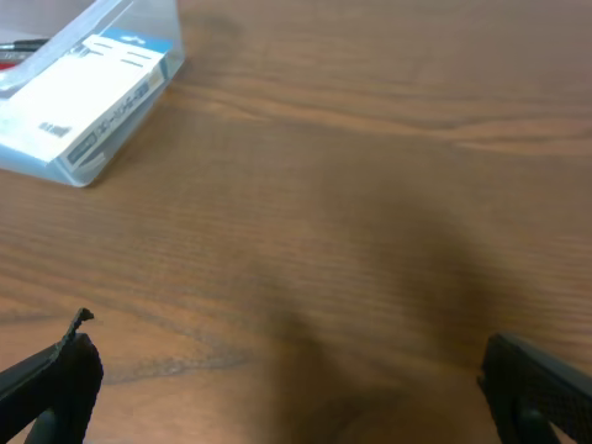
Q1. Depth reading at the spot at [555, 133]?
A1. roughly 303 millimeters

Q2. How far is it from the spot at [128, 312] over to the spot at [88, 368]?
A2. roughly 142 millimeters

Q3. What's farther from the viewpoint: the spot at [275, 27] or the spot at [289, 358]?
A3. the spot at [275, 27]

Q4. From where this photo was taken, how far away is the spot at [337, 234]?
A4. roughly 253 millimeters

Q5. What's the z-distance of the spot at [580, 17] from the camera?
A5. roughly 393 millimeters

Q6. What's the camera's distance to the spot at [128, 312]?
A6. roughly 224 millimeters

